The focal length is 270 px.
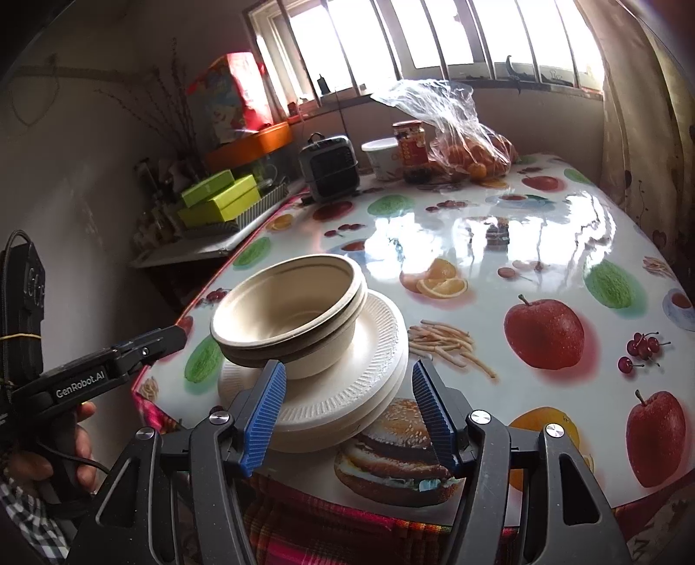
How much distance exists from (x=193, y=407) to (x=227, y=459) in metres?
0.233

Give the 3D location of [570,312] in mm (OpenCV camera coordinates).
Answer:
(213, 16, 189)

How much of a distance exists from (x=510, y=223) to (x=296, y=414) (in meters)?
0.358

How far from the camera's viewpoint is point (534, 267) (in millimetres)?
247

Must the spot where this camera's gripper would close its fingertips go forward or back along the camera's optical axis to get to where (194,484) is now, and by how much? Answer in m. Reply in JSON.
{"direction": "back", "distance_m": 0.083}

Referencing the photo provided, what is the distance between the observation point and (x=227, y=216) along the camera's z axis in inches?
24.47

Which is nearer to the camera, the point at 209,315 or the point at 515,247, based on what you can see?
the point at 515,247

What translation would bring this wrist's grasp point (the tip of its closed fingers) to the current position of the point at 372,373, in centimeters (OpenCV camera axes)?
(1.7, 1.9, 5.3)

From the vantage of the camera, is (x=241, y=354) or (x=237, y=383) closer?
(x=241, y=354)

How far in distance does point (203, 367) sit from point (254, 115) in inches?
30.17

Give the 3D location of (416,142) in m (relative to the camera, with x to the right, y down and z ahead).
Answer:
(0.138, -0.305, 0.459)

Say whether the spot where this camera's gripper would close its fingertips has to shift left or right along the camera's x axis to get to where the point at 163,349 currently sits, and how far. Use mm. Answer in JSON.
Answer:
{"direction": "left", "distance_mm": 122}

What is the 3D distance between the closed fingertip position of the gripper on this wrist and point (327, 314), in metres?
0.045

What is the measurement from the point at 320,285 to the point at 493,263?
19.6 centimetres

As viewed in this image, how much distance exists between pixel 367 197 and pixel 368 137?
362mm

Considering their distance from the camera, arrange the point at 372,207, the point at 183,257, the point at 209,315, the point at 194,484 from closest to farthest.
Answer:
1. the point at 194,484
2. the point at 209,315
3. the point at 372,207
4. the point at 183,257

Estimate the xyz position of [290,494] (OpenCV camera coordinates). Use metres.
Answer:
(-0.042, 0.147, 0.155)

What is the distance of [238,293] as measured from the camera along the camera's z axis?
240 mm

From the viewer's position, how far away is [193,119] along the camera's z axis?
0.754 metres

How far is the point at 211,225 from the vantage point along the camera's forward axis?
2.151 ft

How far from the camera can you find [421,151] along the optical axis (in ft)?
1.555

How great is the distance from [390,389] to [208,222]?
68.7 centimetres

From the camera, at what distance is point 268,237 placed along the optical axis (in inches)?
19.89

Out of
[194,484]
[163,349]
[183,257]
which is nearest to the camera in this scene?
[194,484]

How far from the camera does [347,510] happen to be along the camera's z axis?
136mm

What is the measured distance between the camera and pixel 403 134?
45.4 cm

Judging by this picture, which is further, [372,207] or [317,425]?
[372,207]
